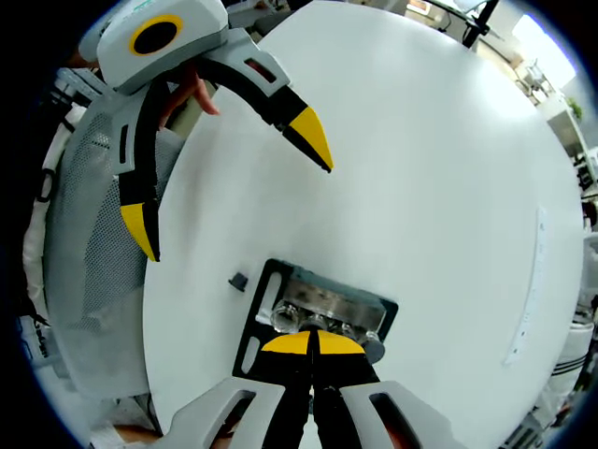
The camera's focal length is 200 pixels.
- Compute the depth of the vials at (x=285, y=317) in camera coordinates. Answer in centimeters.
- 14.0 cm
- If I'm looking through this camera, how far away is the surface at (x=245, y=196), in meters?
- 0.196 m
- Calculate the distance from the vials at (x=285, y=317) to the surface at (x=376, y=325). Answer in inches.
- 2.8 in
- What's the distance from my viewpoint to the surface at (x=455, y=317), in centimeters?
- 17.6 cm
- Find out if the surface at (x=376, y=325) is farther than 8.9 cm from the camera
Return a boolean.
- True
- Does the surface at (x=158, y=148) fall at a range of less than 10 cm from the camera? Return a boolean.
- False
